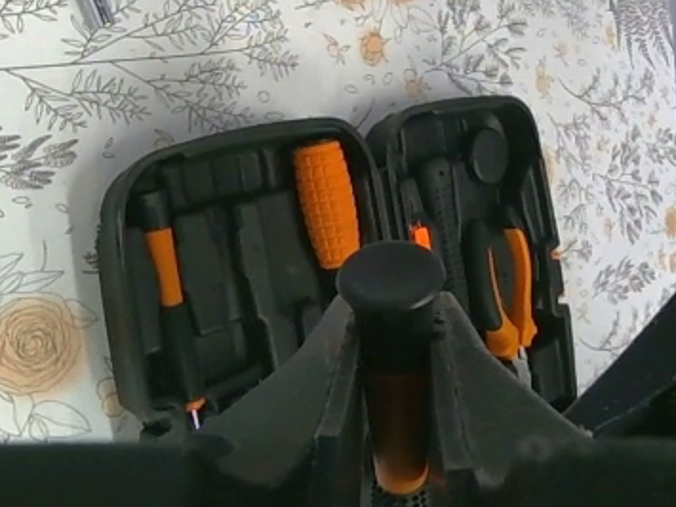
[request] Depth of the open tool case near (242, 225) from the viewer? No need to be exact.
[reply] 0.34 m from the camera.
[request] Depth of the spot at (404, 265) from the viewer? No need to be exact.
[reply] 0.11 m from the camera.
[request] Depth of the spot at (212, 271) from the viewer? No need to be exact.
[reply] 0.33 m from the camera.
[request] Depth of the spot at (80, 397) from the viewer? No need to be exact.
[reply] 0.32 m from the camera.
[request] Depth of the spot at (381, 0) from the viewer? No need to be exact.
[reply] 0.43 m from the camera.
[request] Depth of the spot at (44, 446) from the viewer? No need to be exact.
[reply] 0.04 m from the camera.
